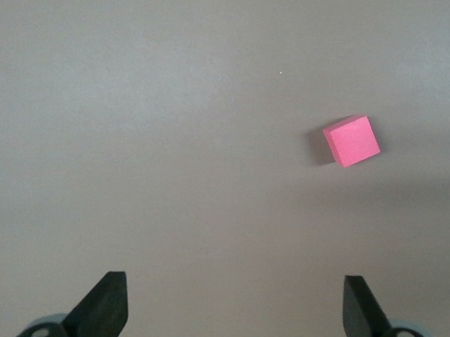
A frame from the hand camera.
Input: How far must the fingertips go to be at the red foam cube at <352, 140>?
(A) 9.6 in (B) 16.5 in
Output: (B)
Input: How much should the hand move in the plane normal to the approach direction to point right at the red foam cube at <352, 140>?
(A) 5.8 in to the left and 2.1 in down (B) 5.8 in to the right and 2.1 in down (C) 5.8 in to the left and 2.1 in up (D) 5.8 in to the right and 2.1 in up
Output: (D)
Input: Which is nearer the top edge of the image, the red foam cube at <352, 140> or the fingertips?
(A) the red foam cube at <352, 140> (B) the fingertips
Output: (A)
